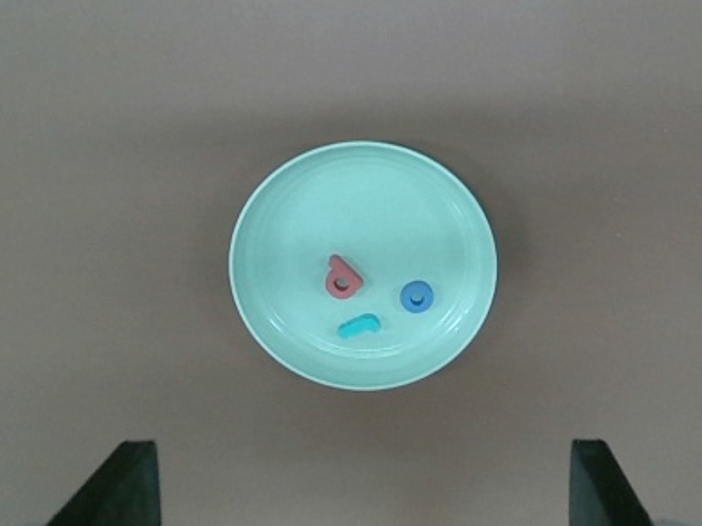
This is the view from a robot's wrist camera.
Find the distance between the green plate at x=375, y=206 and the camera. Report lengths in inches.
20.7
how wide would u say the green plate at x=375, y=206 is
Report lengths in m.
0.197
